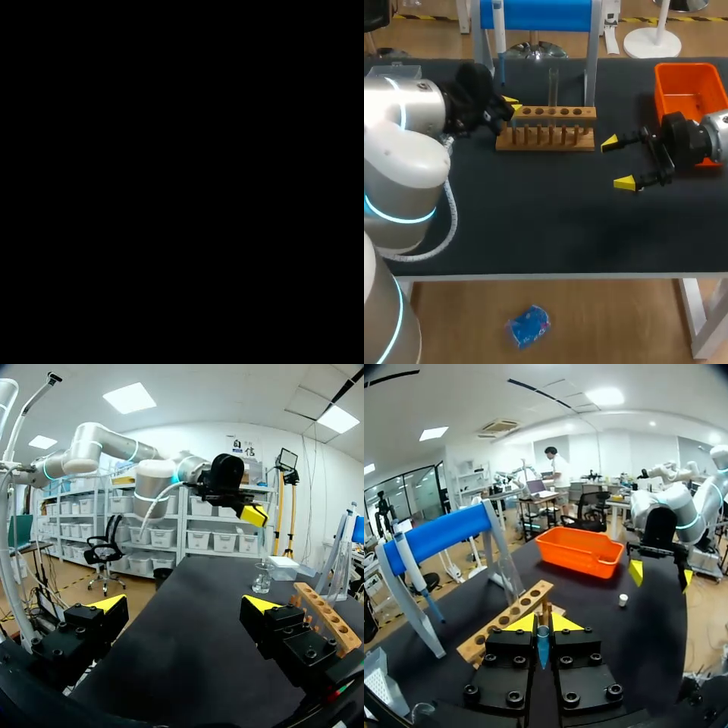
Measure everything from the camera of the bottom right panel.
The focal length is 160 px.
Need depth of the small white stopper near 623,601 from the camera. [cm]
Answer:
36.0 cm
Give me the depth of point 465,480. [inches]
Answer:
160.5 in
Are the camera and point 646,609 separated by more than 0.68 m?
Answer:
No
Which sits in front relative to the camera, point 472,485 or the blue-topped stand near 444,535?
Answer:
The blue-topped stand near 444,535
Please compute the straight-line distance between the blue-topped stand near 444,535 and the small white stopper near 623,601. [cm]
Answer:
45.1 cm
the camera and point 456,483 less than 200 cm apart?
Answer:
No
